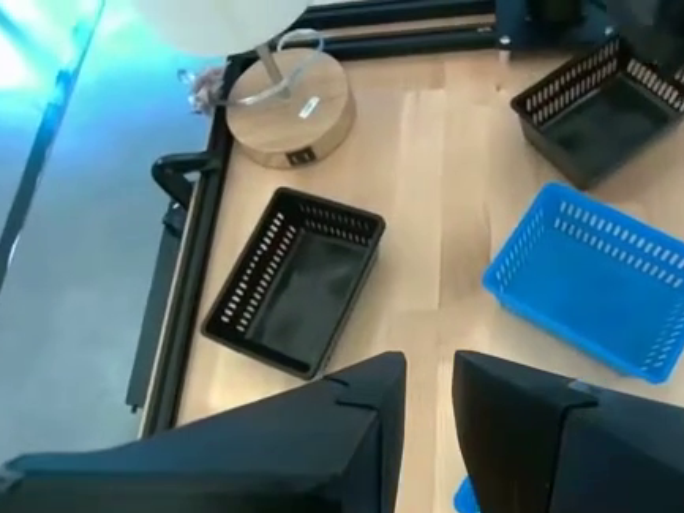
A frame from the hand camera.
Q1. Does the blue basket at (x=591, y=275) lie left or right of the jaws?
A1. The side of the gripper that the blue basket at (x=591, y=275) is on is the right.

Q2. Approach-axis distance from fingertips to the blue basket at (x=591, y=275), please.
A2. Counting only the direction the gripper points, the blue basket at (x=591, y=275) is ahead of the jaw tips by 339 mm.

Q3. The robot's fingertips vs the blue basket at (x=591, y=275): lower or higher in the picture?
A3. The robot's fingertips are lower in the picture.

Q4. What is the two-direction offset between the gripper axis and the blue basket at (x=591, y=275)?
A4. The sideways and vertical offset from the gripper's axis to the blue basket at (x=591, y=275) is 175 mm right and 89 mm down.

